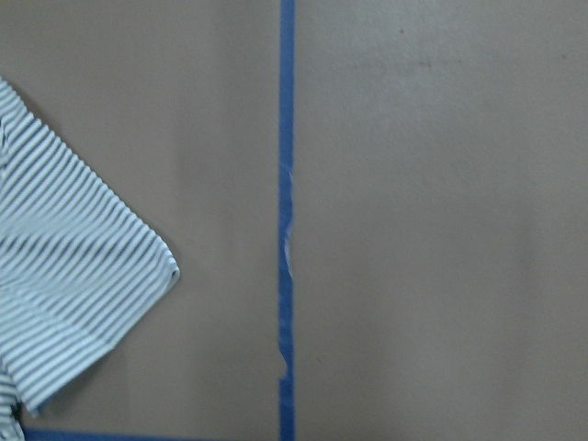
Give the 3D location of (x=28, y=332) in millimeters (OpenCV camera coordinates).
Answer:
(-173, 74, 276)

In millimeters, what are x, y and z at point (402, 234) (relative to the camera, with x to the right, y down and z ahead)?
(66, 10, 262)

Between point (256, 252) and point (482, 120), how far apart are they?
16.3cm

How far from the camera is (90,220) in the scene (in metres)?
0.292

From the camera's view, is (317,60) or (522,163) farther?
(317,60)

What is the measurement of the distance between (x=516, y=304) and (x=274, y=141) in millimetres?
178

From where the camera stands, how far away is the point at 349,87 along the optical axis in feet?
0.904

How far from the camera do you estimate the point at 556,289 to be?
24.6 centimetres

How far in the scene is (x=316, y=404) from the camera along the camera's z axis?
0.261m

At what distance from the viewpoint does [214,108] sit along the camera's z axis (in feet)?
0.948

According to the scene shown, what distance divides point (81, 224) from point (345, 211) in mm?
181

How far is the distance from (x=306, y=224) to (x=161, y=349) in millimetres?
126

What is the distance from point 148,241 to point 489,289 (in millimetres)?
218

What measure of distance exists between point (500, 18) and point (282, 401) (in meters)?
0.275

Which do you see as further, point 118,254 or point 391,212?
point 118,254

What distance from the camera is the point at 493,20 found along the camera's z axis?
0.869ft

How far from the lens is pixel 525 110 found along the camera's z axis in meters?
0.257

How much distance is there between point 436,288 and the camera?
0.841 feet

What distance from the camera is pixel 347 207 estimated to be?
0.882 feet

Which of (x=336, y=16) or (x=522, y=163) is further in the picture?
(x=336, y=16)

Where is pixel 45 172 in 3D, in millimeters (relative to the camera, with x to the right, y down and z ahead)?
(-174, -33, 295)
